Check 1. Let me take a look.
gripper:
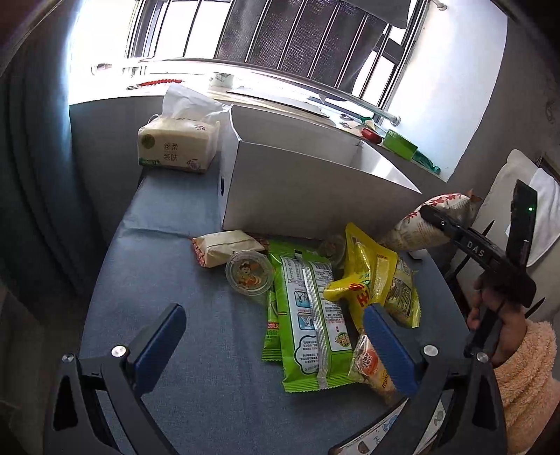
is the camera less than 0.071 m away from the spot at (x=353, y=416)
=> no
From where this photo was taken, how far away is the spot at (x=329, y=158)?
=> 0.424 m
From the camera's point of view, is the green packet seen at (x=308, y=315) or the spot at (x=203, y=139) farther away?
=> the spot at (x=203, y=139)
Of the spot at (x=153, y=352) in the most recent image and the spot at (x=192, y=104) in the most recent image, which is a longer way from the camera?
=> the spot at (x=192, y=104) in the most recent image
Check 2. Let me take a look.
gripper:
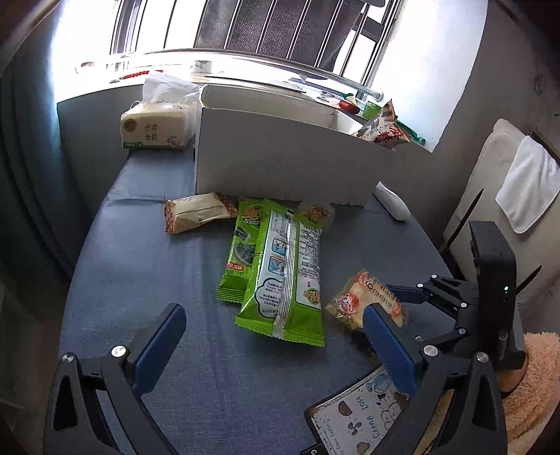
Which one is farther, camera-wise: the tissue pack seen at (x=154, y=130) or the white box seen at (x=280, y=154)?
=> the tissue pack
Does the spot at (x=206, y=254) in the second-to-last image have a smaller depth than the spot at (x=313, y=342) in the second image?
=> no
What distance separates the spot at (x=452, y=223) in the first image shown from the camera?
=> 0.183 m
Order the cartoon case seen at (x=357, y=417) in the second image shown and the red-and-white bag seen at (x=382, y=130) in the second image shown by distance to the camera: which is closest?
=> the cartoon case
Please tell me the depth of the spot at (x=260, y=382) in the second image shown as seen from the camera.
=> 0.141 m
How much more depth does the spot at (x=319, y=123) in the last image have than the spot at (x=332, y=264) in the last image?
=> 0.168 m
